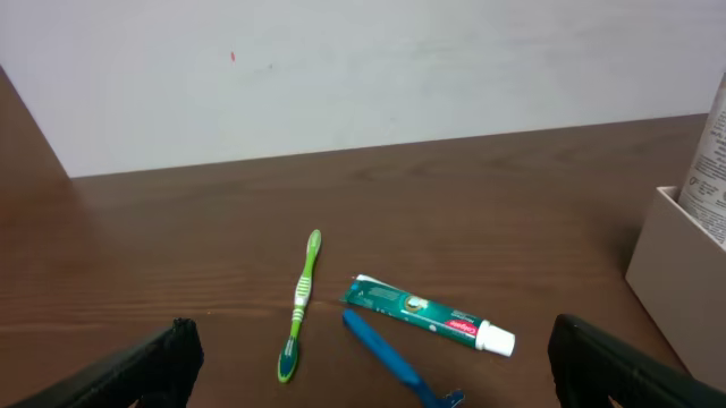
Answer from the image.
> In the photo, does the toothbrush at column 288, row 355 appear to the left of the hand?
yes
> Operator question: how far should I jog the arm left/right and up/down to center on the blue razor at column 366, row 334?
0.1 cm to the right; 13.9 cm down
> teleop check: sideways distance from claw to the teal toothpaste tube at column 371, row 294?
0.5 cm to the right
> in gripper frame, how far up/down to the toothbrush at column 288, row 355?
15.0 cm down
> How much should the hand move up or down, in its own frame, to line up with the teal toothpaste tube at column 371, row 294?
13.6 cm down
